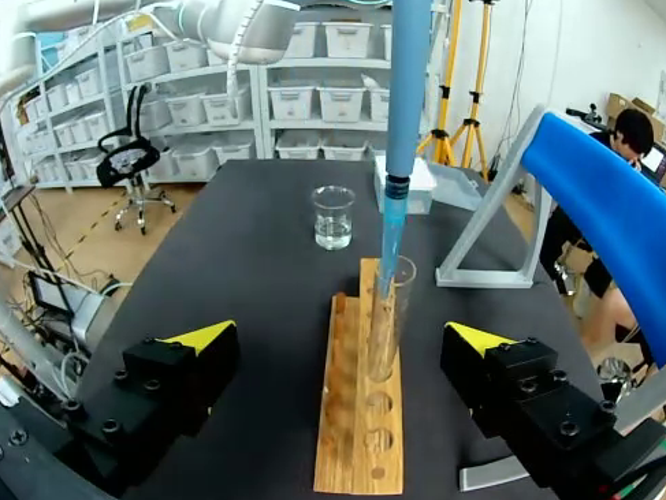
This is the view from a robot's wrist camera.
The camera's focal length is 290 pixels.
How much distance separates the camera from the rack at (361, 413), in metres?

0.192 m or so.

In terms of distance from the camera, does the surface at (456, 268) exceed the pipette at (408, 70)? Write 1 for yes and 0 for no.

1

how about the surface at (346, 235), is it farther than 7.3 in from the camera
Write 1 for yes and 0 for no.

1

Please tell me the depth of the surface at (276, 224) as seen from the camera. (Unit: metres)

It's roughly 0.516 m from the lens.

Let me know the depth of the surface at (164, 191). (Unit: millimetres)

2108 mm.

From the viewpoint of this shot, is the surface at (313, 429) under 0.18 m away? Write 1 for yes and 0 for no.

0

